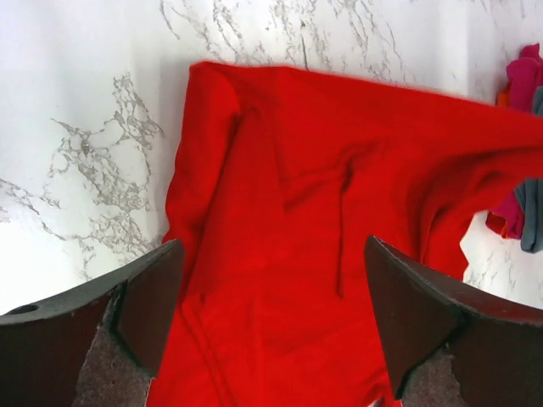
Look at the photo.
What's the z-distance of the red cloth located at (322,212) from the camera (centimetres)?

31.6 cm

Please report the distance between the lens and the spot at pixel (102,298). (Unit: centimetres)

8.2 cm

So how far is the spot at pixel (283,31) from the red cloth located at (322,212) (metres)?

0.163 m

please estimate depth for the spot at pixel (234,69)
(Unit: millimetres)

250 mm

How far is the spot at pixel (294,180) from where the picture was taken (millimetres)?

298 mm

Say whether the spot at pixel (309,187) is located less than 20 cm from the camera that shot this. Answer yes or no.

No

